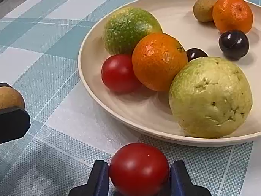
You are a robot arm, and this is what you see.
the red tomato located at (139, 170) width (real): 3.0 centimetres.
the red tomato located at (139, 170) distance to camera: 11.2 centimetres.
